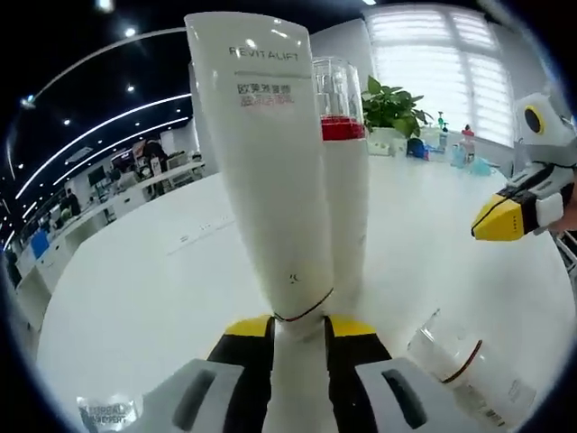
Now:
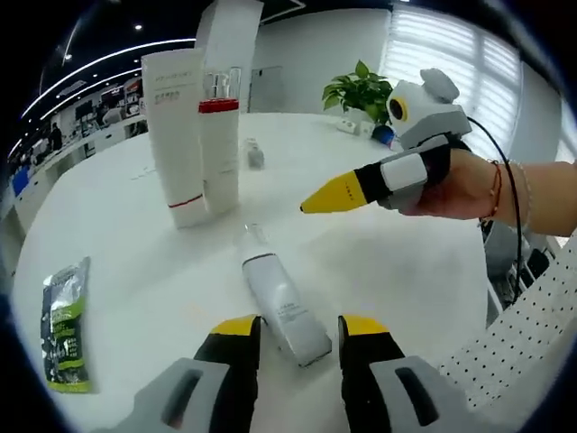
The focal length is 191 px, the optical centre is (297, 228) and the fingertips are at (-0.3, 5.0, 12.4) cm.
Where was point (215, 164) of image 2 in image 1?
[346, 231]
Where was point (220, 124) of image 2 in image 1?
[348, 163]
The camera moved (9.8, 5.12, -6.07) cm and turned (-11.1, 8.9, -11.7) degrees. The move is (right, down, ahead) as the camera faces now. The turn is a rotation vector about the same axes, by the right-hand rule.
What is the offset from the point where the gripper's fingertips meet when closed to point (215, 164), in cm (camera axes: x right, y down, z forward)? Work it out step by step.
Same point in image 1: (346, 231)
Lens distortion: too large to triangulate
Depth by eye ≈ 17.9 cm
Right of the camera ≈ -8.6 cm
Down from the camera ≈ -6.7 cm
Offset = (right, down, depth) - fingertips = (-8.6, -6.7, 17.9) - (-0.3, 5.0, 12.4) = (-8.3, -11.7, 5.5) cm
Between the fingers? no
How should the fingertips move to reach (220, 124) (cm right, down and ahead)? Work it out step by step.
Same point in image 1: (348, 163)
Lens distortion: too large to triangulate
Depth by eye ≈ 15.5 cm
Right of the camera ≈ -7.5 cm
Down from the camera ≈ -10.1 cm
Offset = (right, down, depth) - fingertips = (-7.5, -10.1, 15.5) - (-0.3, 5.0, 12.4) = (-7.2, -15.1, 3.1) cm
Between the fingers? no
